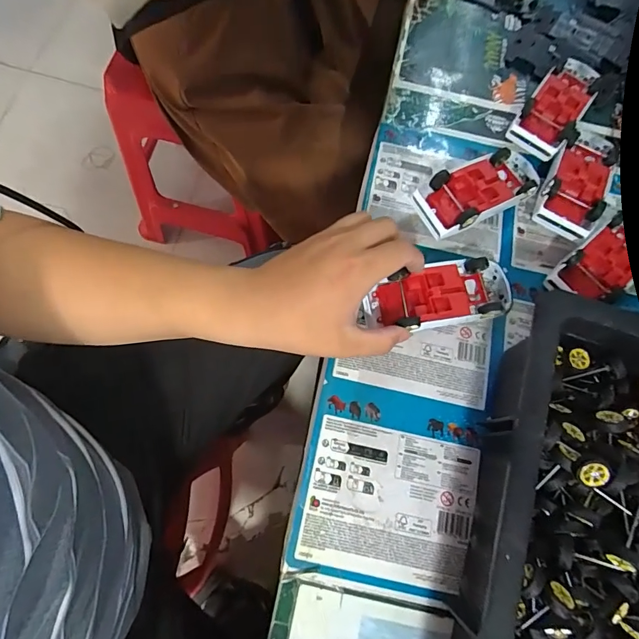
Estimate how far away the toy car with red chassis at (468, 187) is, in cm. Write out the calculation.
Endpoints: (420, 216), (530, 163)
Real size ≈ 11.8 cm
Apparent size = √((530 - 420)² + (216 - 163)²) = 122 px
Focal length ≈ 410 px
Depth = focal length · real size / apparent size = 410 · 11.8 / 122 = 39.7 cm
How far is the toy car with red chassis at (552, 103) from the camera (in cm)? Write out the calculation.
Endpoints: (586, 64), (524, 151)
Real size ≈ 11.3 cm
Apparent size = √((586 - 524)² + (151 - 64)²) = 107 px
Depth = focal length · real size / apparent size = 410 · 11.3 / 107 = 43.3 cm
